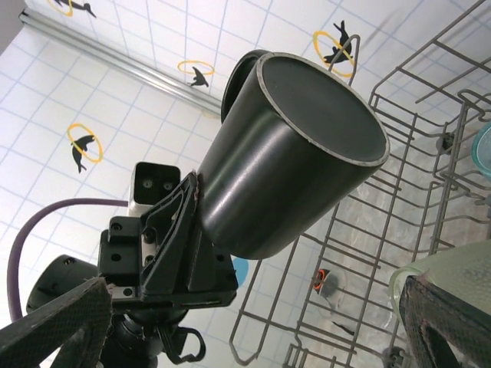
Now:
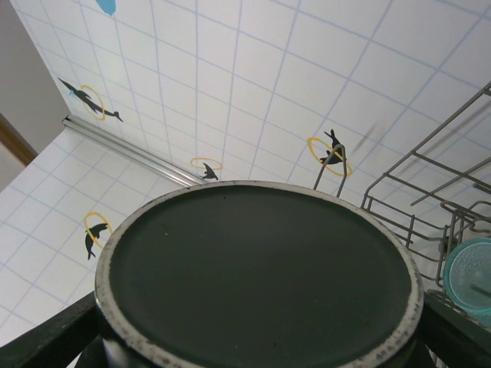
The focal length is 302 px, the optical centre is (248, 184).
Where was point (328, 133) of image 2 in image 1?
[338, 25]
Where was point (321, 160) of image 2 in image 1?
[325, 59]
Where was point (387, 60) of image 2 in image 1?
out of view
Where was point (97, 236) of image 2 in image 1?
[84, 149]
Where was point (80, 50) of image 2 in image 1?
out of view
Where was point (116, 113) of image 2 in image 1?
[86, 6]
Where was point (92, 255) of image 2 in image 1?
[83, 168]
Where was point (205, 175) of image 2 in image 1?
[194, 81]
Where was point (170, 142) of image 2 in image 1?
[155, 43]
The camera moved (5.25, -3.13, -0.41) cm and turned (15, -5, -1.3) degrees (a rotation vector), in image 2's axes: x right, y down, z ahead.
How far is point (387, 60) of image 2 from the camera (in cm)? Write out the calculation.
Match in image 1: out of view, so can't triangulate
Depth: about 36.0 cm
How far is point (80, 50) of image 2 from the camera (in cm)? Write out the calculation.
Match in image 1: out of view, so can't triangulate
Depth: about 61.9 cm
